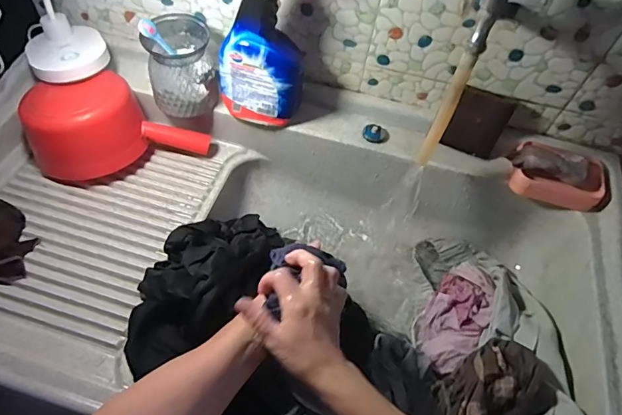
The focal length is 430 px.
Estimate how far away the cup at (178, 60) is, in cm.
69.0
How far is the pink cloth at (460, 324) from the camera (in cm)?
68.3
